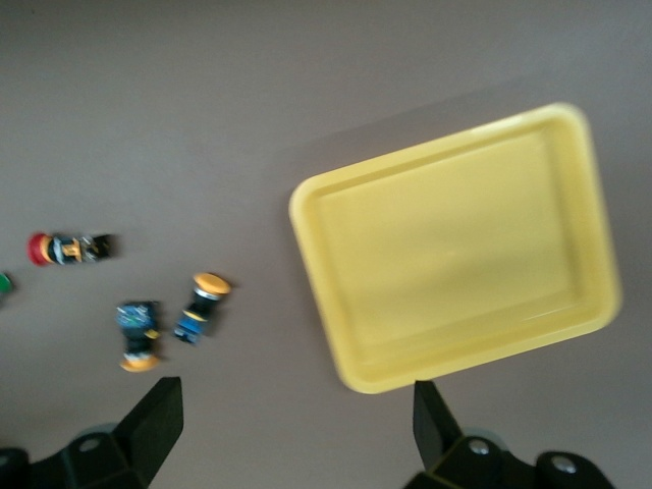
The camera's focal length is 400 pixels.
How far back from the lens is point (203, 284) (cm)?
44.3 centimeters
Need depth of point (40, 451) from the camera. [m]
0.509 meters
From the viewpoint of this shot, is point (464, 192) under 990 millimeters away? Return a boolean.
true
